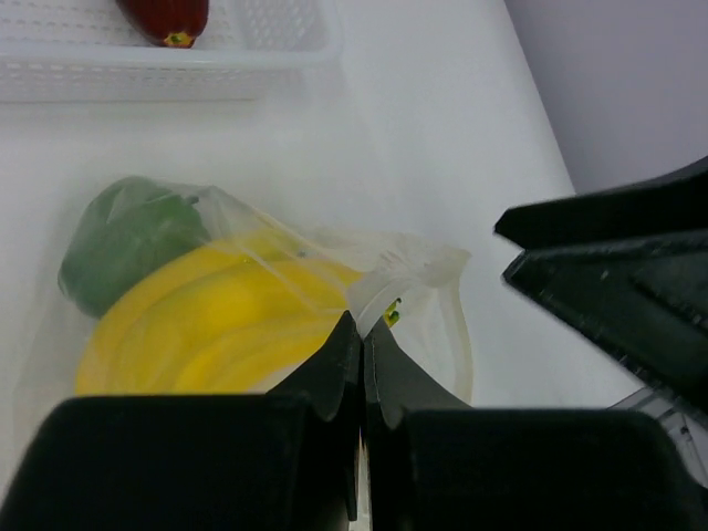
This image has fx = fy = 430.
the point at (424, 151) depth	49.6 cm
depth of the point at (499, 436)	3.2 cm
farther from camera (the point at (247, 103) vs the point at (63, 358))	the point at (247, 103)
